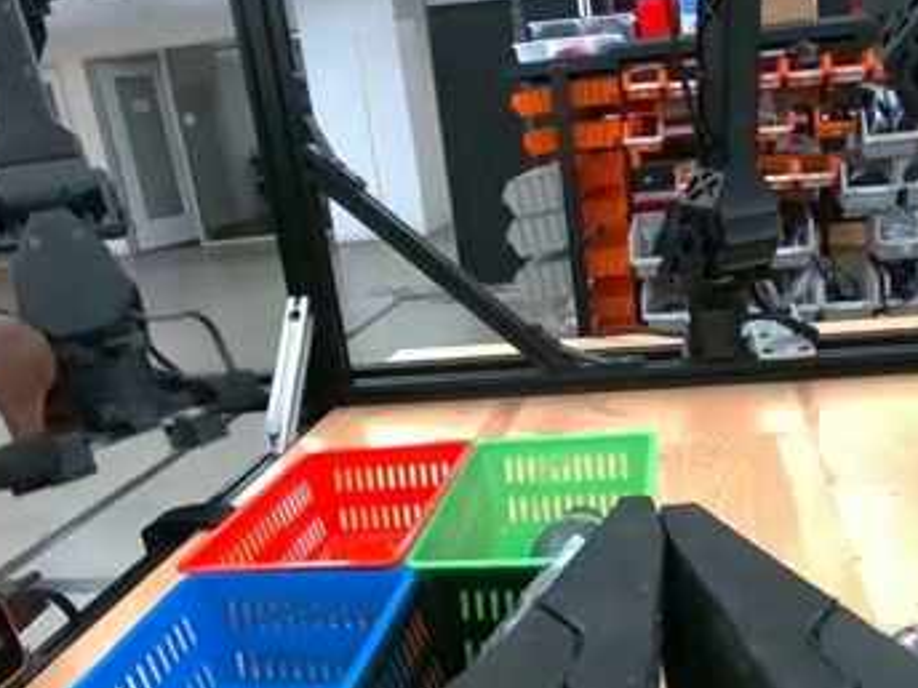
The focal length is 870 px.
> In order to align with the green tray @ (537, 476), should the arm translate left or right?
left
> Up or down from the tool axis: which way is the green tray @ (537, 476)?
down
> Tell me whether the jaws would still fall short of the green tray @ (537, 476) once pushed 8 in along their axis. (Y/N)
Y
